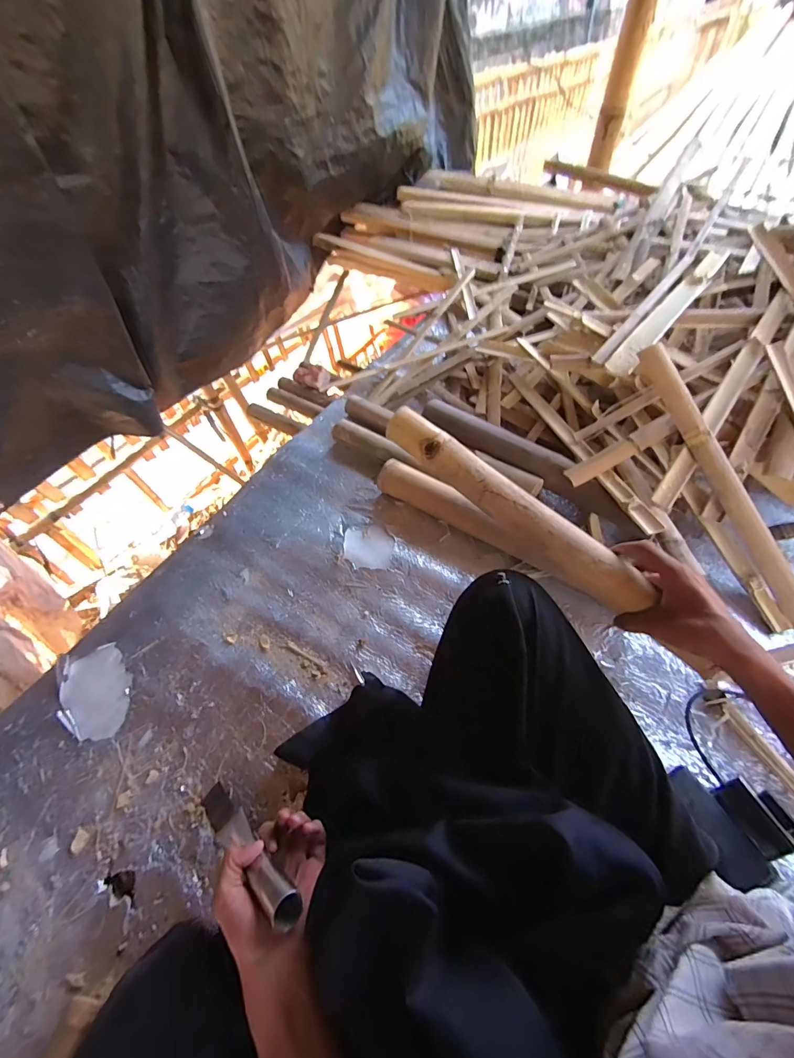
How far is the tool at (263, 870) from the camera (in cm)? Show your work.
Opposite edges: (209, 791), (296, 925)
Physical size parallel to the image plane ≈ 18.9 cm
Apparent size = √((296 - 209)² + (925 - 791)²) = 160 px
Focal length ≈ 410 px
Depth = focal length × physical size / apparent size = 410 × 18.9 / 160 = 48.4 cm
